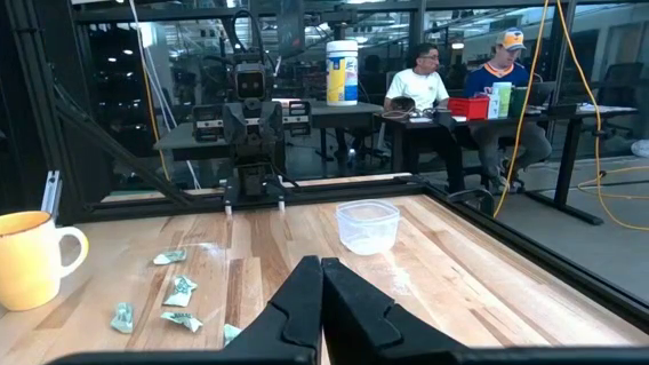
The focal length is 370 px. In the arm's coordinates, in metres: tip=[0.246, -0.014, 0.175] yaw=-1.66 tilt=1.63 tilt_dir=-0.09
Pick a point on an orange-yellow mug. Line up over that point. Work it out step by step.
Orange-yellow mug: pixel (13, 241)
Where the gripper would land: below the image
Error right in the image ≈ -0.332 m
Error up in the image ≈ 0.286 m
Image right, in the arm's axes = (cos(yaw), sin(yaw)) = (cos(-1.66), sin(-1.66)) = (-0.089, -0.996)
Image up, in the arm's axes = (-sin(yaw), cos(yaw)) = (0.996, -0.089)
Move = error right * image right + error up * image up = -0.332 * (-0.089, -0.996) + 0.286 * (0.996, -0.089) = (0.314, 0.305) m
New position = tip + move = (0.246, -0.014) + (0.314, 0.305) = (0.560, 0.291) m
Distance to move = sqrt(0.314^2 + 0.305^2) = 0.438 m
Lined up to begin with (within 0.02 m)? 0.438 >= 0.02, so no
